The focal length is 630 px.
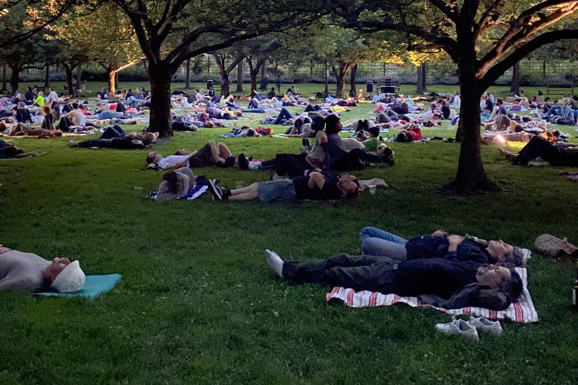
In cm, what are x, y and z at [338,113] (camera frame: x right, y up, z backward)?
(238, 379, -3032)

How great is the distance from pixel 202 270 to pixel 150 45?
45.5 ft

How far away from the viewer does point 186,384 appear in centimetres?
453

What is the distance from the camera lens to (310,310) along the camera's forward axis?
19.4 ft

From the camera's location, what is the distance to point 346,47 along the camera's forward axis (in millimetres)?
40268

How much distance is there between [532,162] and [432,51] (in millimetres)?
4016

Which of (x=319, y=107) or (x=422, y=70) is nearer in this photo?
(x=319, y=107)

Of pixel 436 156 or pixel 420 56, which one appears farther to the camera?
pixel 420 56

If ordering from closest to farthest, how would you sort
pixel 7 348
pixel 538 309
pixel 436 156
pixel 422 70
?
1. pixel 7 348
2. pixel 538 309
3. pixel 436 156
4. pixel 422 70

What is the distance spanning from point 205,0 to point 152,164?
4.83m

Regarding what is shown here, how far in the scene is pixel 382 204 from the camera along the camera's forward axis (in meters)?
10.6

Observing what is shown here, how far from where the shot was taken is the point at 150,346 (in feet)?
16.7

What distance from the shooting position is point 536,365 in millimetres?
4860

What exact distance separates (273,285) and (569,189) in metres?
7.65

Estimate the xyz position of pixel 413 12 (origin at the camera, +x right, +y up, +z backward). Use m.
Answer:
(2.51, 3.63, -12.76)

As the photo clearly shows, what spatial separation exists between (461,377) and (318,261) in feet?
8.10

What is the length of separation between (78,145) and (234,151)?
15.6 ft

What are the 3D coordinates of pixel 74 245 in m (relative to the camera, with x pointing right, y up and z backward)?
(-2.75, -0.67, -8.10)

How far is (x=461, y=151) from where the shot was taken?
462 inches

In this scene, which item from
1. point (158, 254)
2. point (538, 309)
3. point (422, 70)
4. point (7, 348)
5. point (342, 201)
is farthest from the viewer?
point (422, 70)

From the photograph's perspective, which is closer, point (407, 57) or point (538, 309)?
point (538, 309)

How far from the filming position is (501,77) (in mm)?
56088

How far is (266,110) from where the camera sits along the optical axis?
31.6m
